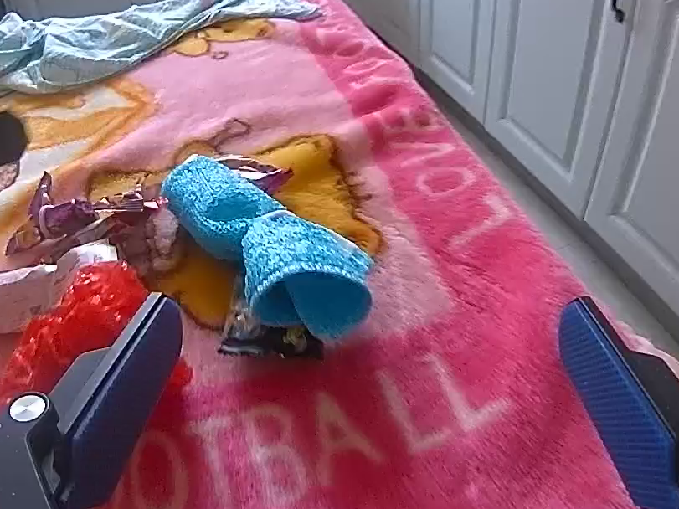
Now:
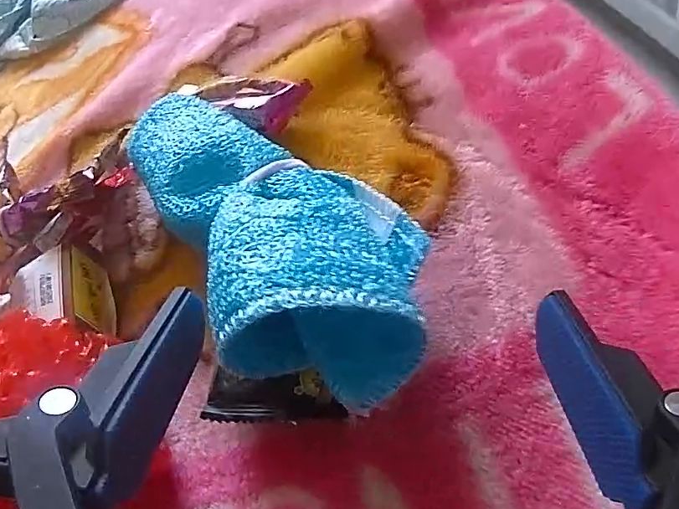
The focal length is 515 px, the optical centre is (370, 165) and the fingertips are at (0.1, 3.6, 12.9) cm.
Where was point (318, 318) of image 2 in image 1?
[309, 291]
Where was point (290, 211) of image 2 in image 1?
[300, 231]
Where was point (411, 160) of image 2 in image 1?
[355, 229]
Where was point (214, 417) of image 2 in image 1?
[226, 352]
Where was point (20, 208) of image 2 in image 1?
[71, 207]
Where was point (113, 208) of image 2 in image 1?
[141, 225]
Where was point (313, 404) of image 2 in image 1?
[294, 350]
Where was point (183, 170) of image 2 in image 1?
[217, 205]
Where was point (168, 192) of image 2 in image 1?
[206, 216]
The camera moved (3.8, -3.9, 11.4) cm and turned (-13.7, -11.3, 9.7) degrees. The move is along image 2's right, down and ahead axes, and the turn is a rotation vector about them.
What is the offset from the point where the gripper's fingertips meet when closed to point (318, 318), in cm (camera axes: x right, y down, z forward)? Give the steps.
In image 1: (309, 291)
Lens distortion: small
Corrected for the turn = (309, 291) rotated by (13.7, 11.3, -9.7) degrees = (422, 165)
Shift in y = 165 - 318 = -153 px
Pixels from centre = 165 - 165 = 0 px
Depth = (focal length × move down - pixels from centre × move ahead) / shift = (515 × (-3.9) - 0 × 11.4) / (-153) = (-2008.5 - 0) / (-153) = -2008.5 / (-153) = 13.1 cm
Right of the camera = (x - centre x) × depth / focal length = (318 - 370) × 13.1 / 515 = -1.3 cm
Down from the camera = (y - centre y) × depth / focal length = (318 - 165) × 13.1 / 515 = 3.9 cm
From the fingertips = (right, down, depth) - fingertips = (-1.3, 3.9, 13.1) - (0.1, 3.6, 12.9) = (-1.4, 0.3, 0.2) cm
Between the fingers? yes
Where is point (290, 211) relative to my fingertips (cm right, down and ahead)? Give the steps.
In image 1: (300, 231)
Lens distortion: small
Corrected for the turn = (300, 231) rotated by (13.7, 11.3, -9.7) degrees = (404, 110)
Shift in x = 404 - 290 = 114 px
Pixels from centre = 404 - 370 = 34 px
Depth = (focal length × move right - pixels from centre × move ahead) / shift = (515 × 3.8 - 34 × 11.4) / 114 = (1957 - 387.6) / 114 = 1569.4 / 114 = 13.8 cm
Right of the camera = (x - centre x) × depth / focal length = (290 - 370) × 13.8 / 515 = -2.1 cm
Down from the camera = (y - centre y) × depth / focal length = (211 - 165) × 13.8 / 515 = 1.2 cm
From the fingertips = (right, down, depth) - fingertips = (-2.1, 1.2, 13.8) - (0.1, 3.6, 12.9) = (-2.2, -2.4, 0.9) cm
Between the fingers? no
